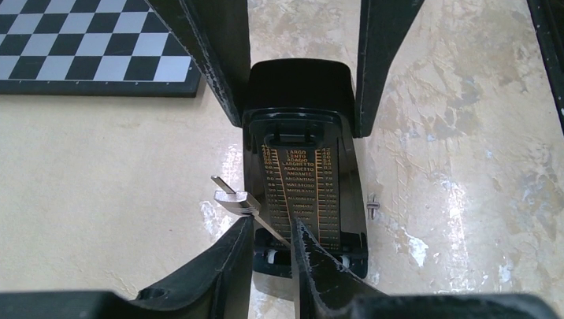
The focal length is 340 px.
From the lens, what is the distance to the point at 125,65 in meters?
0.385

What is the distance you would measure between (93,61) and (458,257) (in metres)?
0.426

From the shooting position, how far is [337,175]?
0.144 meters

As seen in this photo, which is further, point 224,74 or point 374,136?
point 374,136

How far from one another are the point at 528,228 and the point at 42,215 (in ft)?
1.468

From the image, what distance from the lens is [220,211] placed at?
1.032 feet

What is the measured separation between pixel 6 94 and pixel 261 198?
0.415 m

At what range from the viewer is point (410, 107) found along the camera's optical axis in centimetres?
34.4

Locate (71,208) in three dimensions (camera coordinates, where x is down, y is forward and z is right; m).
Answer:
(0.048, 0.333, -0.207)

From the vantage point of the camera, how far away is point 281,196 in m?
0.161

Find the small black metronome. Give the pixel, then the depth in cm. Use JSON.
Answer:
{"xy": [300, 171], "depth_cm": 14.3}

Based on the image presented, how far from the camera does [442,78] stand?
35.6 centimetres

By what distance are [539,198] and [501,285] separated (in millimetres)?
88

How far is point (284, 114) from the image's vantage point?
118 millimetres

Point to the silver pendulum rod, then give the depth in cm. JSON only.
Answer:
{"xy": [272, 229], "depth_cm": 19.1}

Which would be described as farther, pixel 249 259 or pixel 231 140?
pixel 231 140

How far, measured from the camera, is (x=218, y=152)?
344 millimetres

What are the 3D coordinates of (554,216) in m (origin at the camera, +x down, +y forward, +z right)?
(0.049, 0.279, 0.233)

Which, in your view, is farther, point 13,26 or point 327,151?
point 13,26
